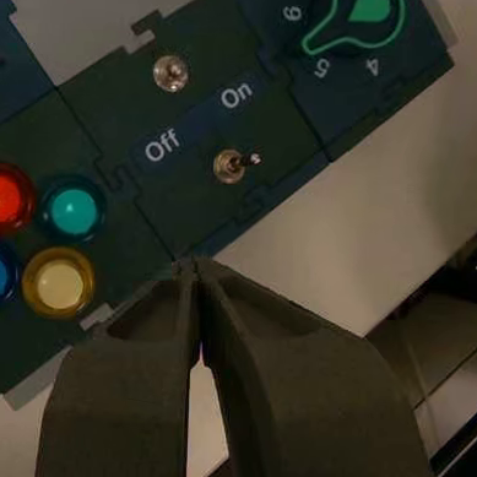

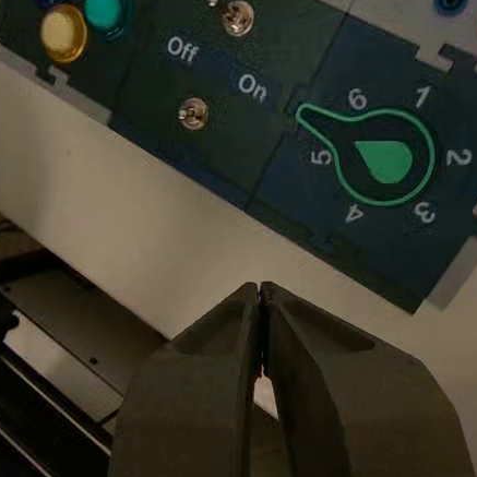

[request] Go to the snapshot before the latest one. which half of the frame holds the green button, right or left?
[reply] left
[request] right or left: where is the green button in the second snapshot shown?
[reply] right
